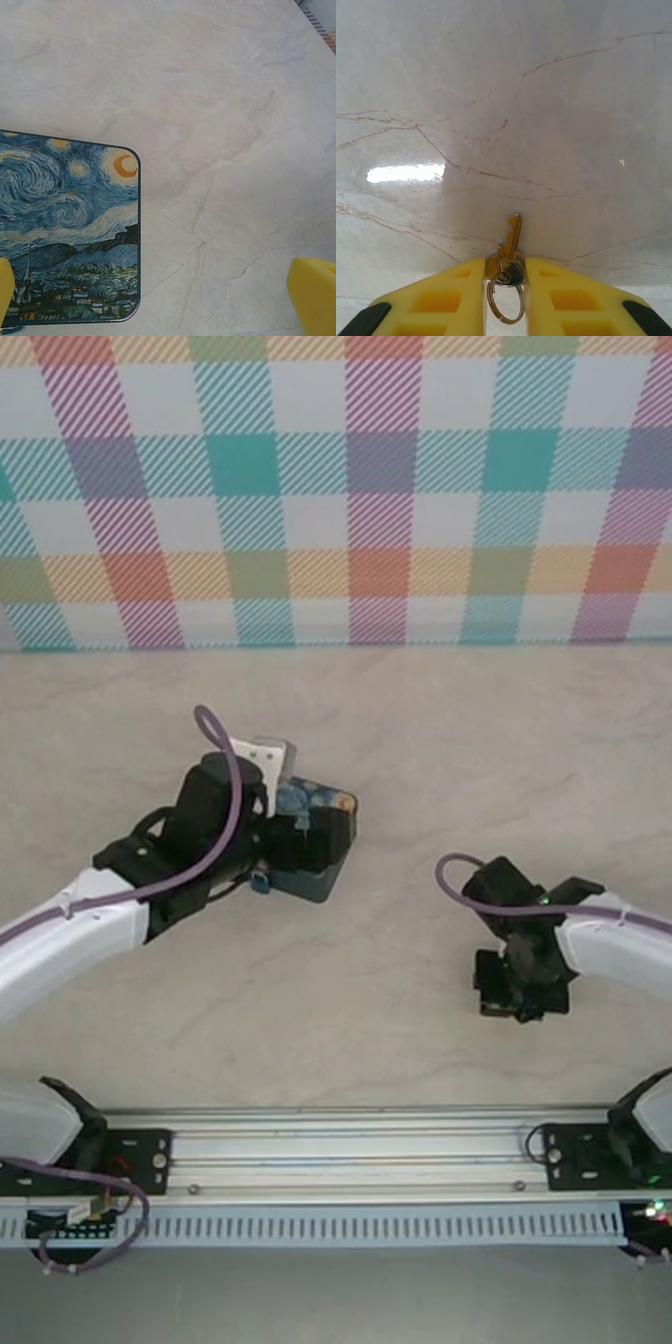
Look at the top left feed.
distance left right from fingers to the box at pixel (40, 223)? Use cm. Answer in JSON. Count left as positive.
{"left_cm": 7.3}
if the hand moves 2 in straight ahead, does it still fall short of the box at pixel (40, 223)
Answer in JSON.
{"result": true}
